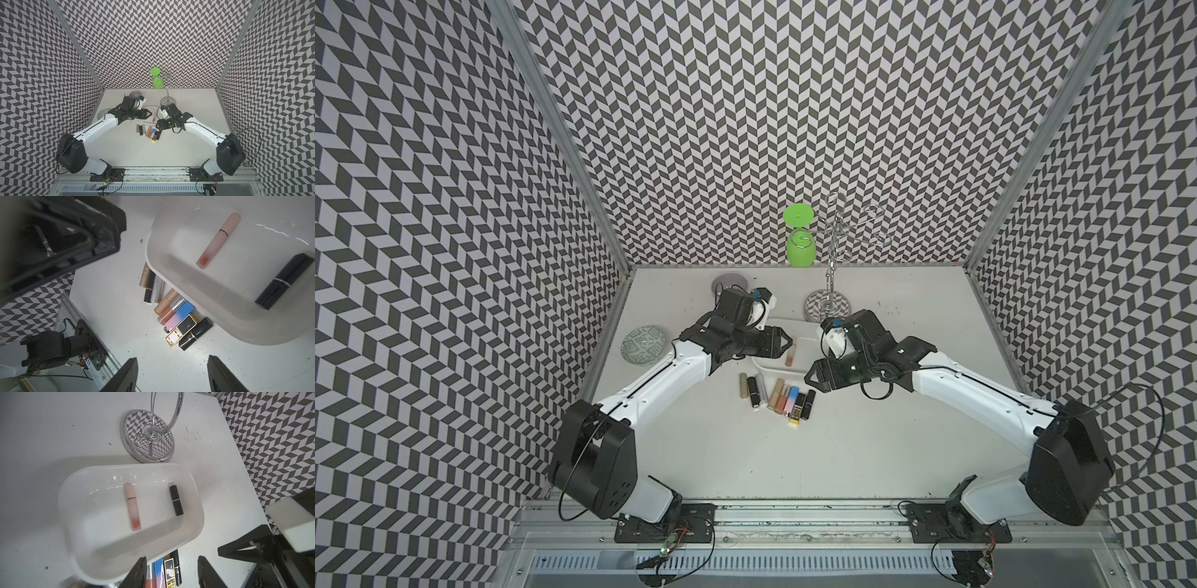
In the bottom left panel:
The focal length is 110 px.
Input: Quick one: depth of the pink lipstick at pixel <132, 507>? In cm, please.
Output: 24.0
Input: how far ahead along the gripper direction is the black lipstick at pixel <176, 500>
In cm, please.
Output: 20.2
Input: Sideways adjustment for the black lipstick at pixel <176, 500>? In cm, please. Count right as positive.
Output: 2.6
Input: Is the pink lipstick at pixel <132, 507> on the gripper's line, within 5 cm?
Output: nope
